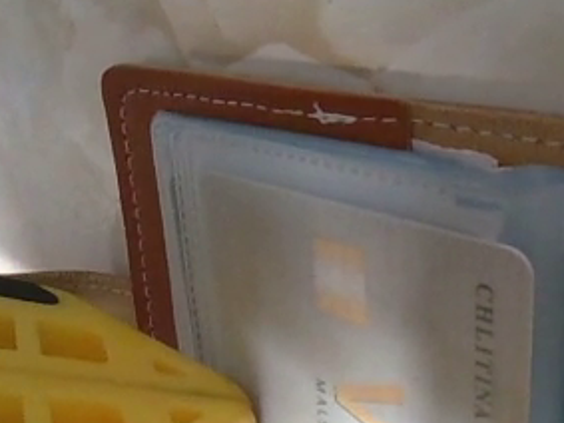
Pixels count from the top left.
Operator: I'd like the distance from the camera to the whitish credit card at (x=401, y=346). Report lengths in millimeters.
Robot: 94 mm
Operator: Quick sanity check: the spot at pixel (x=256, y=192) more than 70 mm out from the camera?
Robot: yes
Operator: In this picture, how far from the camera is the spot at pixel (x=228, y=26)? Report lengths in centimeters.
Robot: 12 cm
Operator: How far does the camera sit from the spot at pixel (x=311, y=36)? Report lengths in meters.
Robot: 0.11 m
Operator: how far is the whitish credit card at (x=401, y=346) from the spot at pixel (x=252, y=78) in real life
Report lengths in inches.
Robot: 2 in
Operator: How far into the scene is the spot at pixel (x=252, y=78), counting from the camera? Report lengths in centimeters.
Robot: 12 cm
